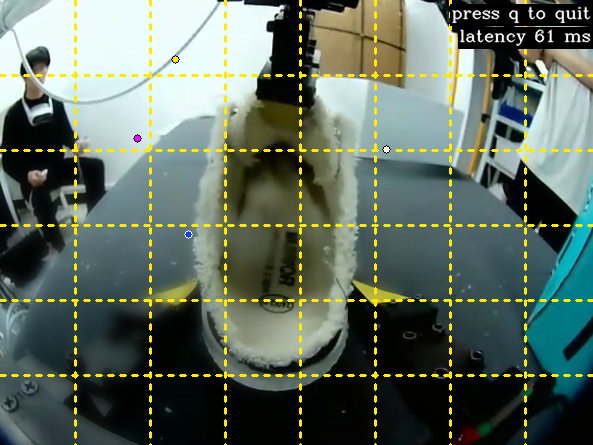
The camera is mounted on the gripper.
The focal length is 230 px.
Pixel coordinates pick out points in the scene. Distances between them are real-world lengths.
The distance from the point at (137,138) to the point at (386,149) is 1.685 m.
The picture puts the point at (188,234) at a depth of 0.175 m.
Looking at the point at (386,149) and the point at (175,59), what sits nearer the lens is the point at (386,149).
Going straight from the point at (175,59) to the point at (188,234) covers 1.564 m.
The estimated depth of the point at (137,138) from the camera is 1.304 m.
